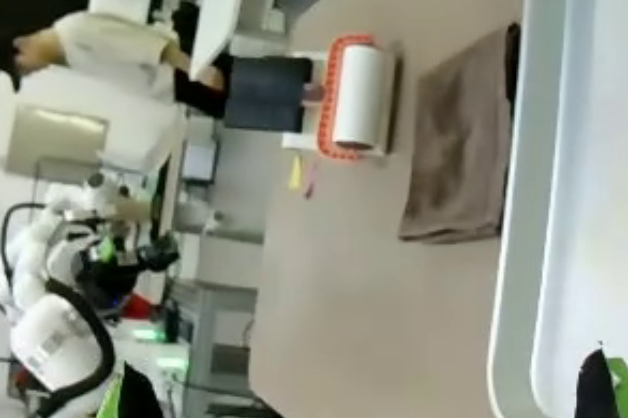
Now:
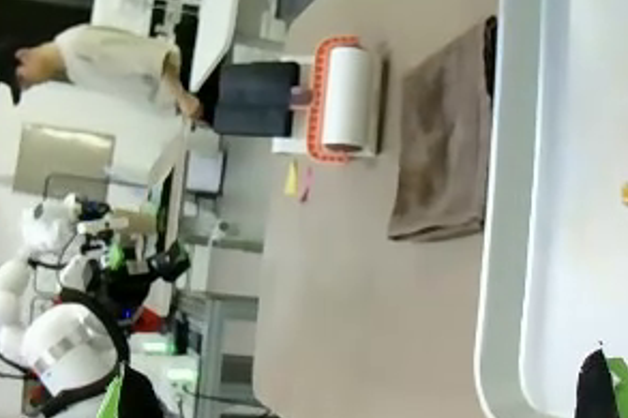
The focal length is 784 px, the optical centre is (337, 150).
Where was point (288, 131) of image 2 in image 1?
[298, 127]
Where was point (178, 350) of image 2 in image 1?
[169, 338]
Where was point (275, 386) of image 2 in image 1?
[273, 380]
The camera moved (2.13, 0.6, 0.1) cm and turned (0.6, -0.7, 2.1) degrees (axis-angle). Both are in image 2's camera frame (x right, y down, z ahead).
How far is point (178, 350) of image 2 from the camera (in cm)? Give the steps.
Match in image 1: (169, 338)
Lens distortion: too large to triangulate
Estimated depth ~ 262.2 cm
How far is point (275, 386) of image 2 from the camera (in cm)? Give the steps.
Match in image 1: (273, 380)
Lens distortion: too large to triangulate
Estimated depth ~ 106.0 cm
